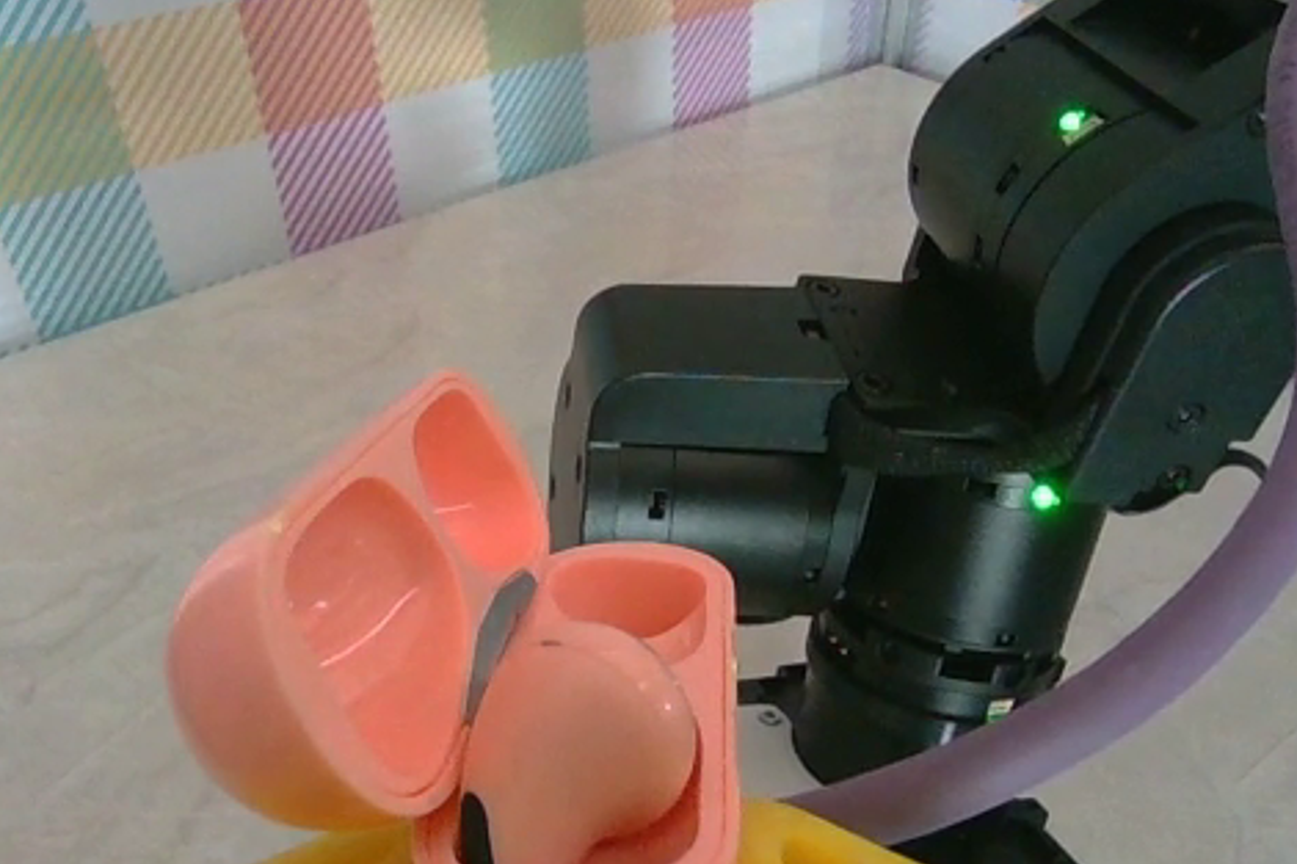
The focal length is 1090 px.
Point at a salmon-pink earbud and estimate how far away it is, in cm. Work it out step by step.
Position in the image: (583, 730)
Endpoints: (464, 754), (694, 754)
Span in pixels = 694 - 464 = 230 px
Physical span ≈ 1.5 cm
Depth = focal length * physical span / span in pixels = 1090 * 1.5 / 230 = 7.1 cm
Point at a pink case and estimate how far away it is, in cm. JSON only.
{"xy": [357, 586], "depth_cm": 7.7}
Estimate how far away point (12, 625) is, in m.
0.48
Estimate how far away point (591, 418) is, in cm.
21.1
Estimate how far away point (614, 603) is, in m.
0.11
